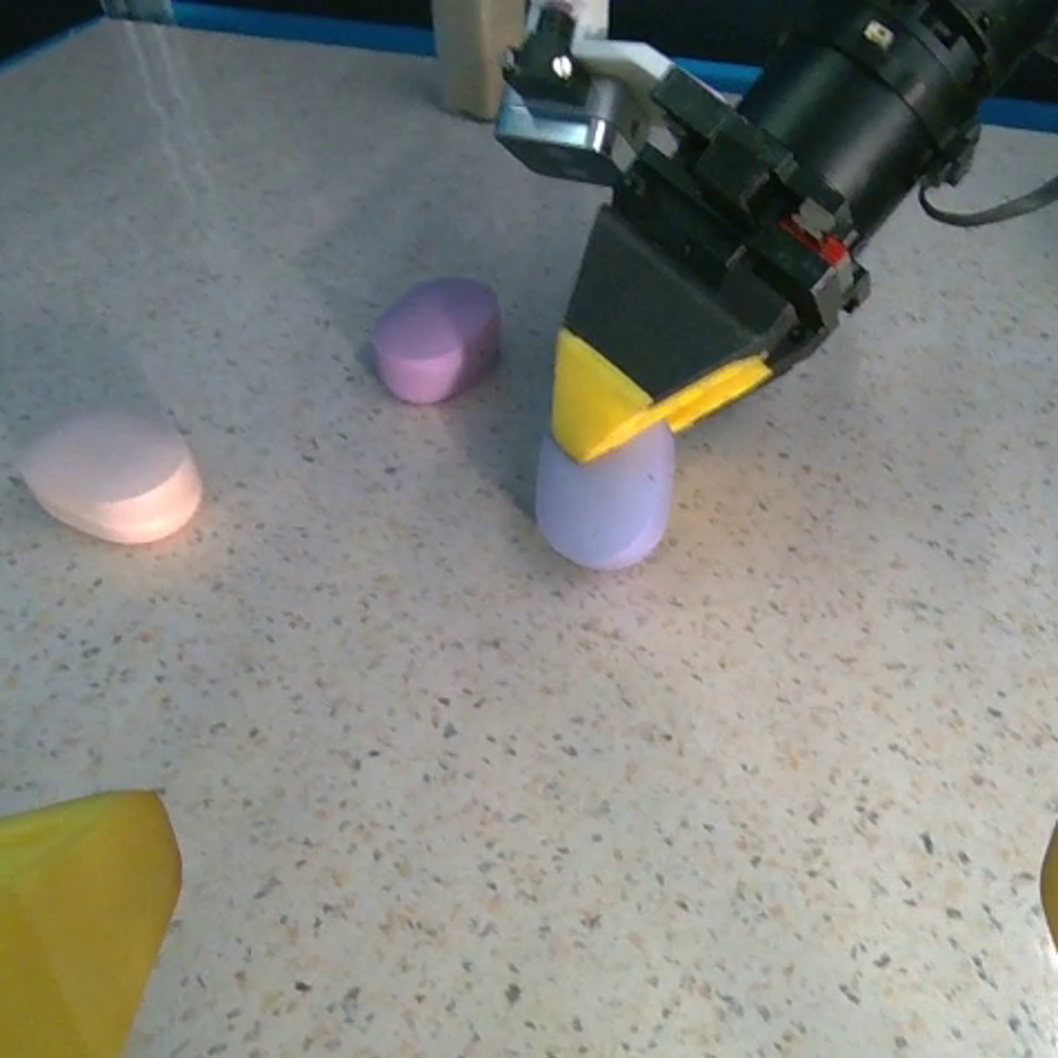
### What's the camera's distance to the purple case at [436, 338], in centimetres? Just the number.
32.6

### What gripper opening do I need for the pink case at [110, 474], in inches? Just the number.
2.3

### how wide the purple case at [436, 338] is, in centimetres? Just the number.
5.7

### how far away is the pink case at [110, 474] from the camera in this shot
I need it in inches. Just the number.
10.9

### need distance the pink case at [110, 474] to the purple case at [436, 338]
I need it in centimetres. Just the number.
12.1

